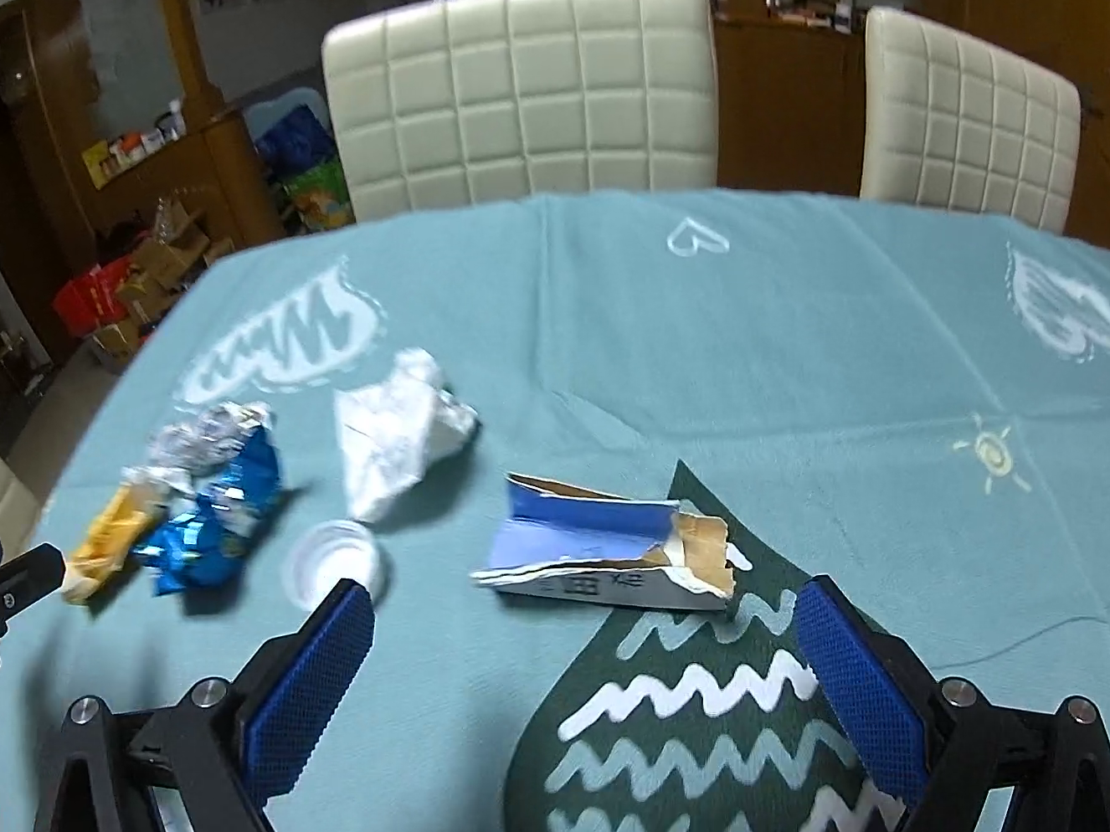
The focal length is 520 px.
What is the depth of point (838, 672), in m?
0.086
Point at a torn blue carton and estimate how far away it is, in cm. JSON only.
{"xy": [567, 541], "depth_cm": 18.1}
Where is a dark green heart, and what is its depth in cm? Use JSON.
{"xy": [599, 813], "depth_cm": 12.6}
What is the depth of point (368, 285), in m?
0.332
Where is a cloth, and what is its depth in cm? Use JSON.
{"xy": [892, 397], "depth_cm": 22.3}
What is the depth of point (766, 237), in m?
0.331
